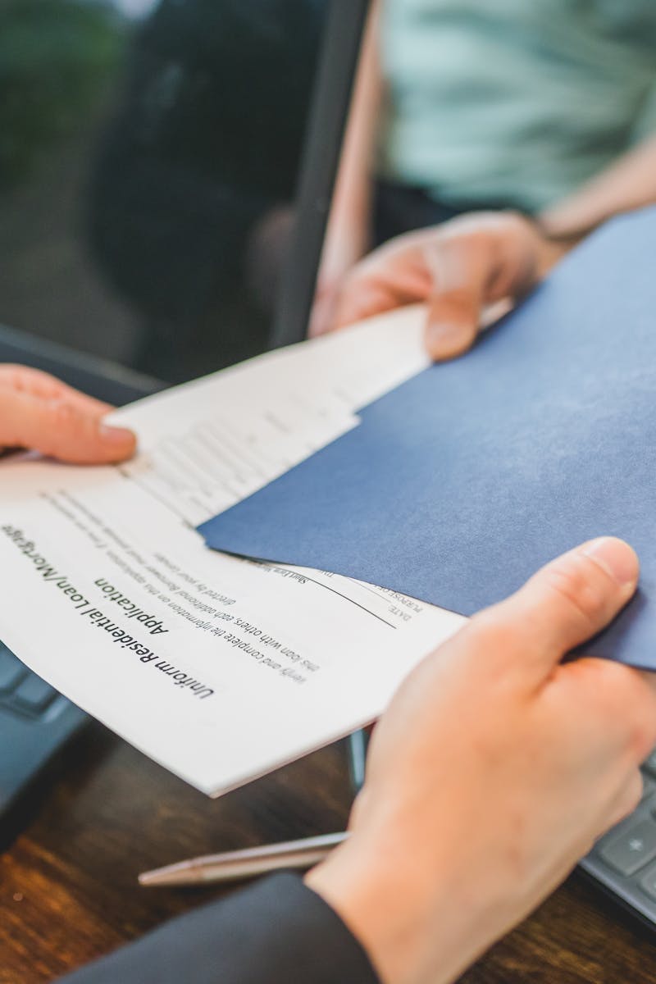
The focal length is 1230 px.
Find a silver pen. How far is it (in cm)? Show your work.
Location: (245, 862)
Edge pixels: (138, 881), (345, 838)
Apparent size = sqrt((345 - 138)^2 + (881 - 838)^2) = 211 px
Real size ≈ 8.5 cm
Depth = focal length * real size / apparent size = 1230 * 8.5 / 211 = 49.5 cm
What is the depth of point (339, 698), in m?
0.425
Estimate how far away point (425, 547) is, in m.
0.477
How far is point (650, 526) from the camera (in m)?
0.458
